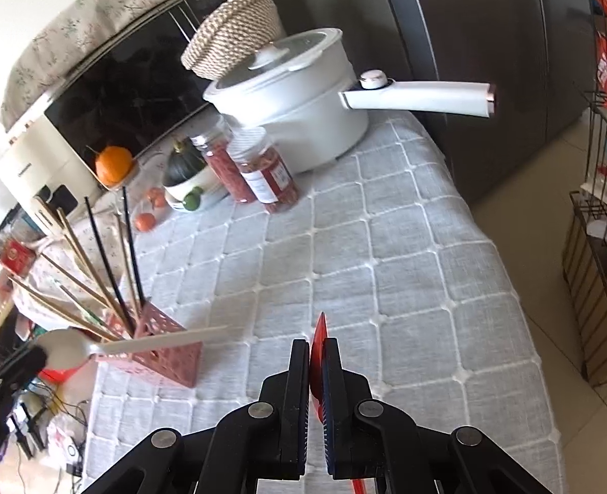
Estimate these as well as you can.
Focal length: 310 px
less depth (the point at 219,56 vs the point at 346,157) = point at 219,56
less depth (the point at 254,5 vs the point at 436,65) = point at 254,5
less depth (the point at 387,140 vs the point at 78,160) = point at 387,140
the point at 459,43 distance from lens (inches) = 15.7
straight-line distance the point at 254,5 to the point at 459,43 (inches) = 13.1
